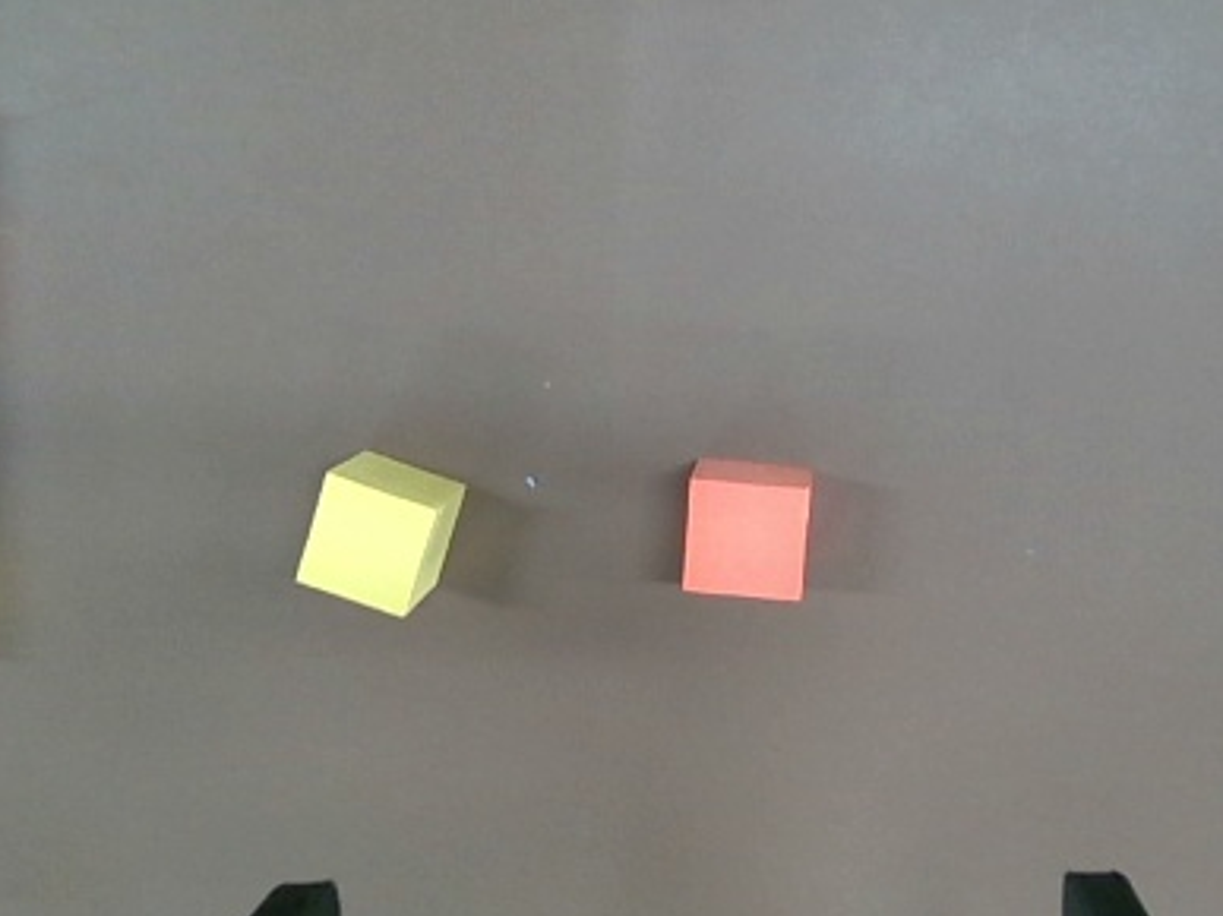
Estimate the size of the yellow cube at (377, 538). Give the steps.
Actual span ~ 7.7 cm
Endpoints: (356, 603), (402, 465)
Span in pixels = sqrt((402 - 356)**2 + (603 - 465)**2) = 145 px
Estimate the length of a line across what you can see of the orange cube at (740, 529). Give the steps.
Actual span ~ 6.0 cm
Endpoints: (687, 525), (803, 534)
Span in pixels = sqrt((803 - 687)**2 + (534 - 525)**2) = 116 px
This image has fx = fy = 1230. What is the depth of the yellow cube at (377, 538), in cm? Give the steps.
Distance from the camera = focal length * actual span / span in pixels = 1230 * 7.7 / 145 = 65.3 cm
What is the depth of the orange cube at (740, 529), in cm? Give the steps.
Distance from the camera = focal length * actual span / span in pixels = 1230 * 6.0 / 116 = 63.6 cm
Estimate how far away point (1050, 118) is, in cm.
64.0
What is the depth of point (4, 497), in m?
0.69
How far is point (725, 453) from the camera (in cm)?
67.7
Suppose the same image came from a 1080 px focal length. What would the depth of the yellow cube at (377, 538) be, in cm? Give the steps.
Distance from the camera = focal length * actual span / span in pixels = 1080 * 7.7 / 145 = 57.4 cm
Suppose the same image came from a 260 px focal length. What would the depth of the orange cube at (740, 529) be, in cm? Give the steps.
Distance from the camera = focal length * actual span / span in pixels = 260 * 6.0 / 116 = 13.4 cm
